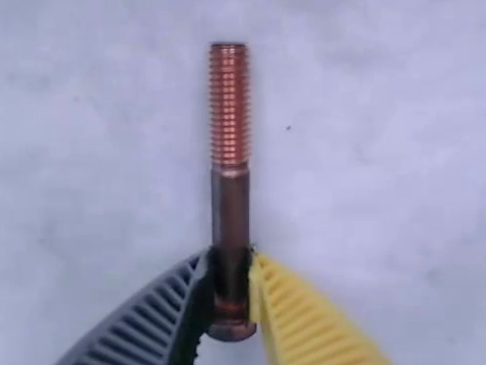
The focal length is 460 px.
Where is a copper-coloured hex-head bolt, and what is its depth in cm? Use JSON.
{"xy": [230, 256], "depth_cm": 12.5}
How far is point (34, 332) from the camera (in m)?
0.158
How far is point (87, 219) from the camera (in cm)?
14.0
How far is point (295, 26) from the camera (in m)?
0.116
